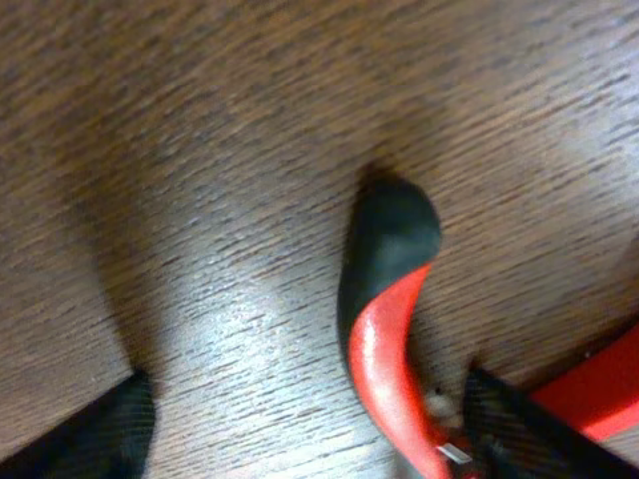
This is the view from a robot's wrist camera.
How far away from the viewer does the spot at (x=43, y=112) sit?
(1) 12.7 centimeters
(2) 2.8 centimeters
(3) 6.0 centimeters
(3)
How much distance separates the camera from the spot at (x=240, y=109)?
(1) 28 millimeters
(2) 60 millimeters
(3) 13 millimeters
(2)
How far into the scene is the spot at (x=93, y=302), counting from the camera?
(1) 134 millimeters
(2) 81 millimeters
(2)
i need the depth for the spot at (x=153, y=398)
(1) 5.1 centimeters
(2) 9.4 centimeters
(2)
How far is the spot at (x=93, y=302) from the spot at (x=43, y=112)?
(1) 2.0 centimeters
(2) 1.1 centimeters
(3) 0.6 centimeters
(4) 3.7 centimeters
(4)
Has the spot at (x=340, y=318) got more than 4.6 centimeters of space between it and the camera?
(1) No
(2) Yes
(2)
